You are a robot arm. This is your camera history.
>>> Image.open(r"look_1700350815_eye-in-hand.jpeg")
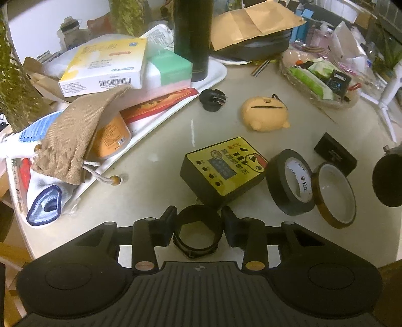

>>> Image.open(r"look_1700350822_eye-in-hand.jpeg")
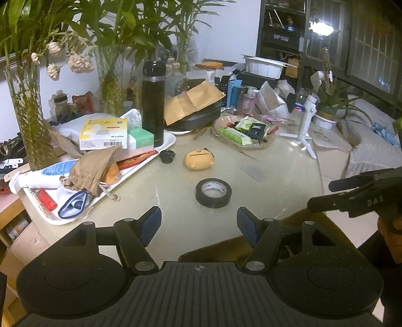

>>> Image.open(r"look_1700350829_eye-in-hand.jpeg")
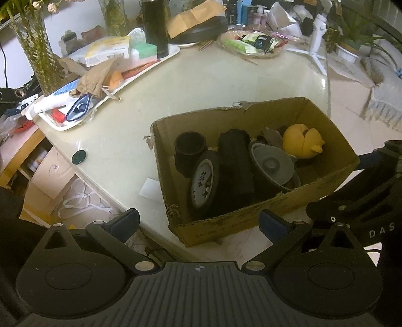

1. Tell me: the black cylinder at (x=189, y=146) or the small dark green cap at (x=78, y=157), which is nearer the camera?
black cylinder
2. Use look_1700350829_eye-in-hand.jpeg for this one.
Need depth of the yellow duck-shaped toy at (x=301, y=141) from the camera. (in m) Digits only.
0.192
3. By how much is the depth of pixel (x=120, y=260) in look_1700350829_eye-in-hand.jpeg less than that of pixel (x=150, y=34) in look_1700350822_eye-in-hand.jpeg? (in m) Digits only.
0.443
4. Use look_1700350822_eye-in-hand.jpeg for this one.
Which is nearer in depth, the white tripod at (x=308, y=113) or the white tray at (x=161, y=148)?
white tray
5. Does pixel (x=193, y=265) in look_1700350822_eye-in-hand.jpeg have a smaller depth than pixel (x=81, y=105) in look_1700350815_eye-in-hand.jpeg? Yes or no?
Yes
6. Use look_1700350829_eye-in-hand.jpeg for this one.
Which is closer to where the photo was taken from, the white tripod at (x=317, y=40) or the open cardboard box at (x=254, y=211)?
open cardboard box
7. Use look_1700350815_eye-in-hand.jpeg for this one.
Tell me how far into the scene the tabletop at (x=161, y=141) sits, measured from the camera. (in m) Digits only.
0.241
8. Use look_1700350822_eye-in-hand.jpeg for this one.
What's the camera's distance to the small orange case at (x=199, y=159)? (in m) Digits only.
0.425
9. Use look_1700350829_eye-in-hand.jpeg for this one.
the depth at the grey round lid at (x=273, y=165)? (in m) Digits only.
0.208
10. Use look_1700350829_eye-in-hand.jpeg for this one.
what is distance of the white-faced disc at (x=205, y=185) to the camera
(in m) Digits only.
0.175
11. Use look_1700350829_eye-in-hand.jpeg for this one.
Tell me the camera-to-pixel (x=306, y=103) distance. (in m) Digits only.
0.236
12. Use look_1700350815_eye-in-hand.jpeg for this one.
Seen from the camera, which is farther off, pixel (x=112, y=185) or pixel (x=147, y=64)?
pixel (x=147, y=64)
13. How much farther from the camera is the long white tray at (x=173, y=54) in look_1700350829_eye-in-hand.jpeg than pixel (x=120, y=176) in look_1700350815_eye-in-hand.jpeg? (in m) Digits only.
0.244
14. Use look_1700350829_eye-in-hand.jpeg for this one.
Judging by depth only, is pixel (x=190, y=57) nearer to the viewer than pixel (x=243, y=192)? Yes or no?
No
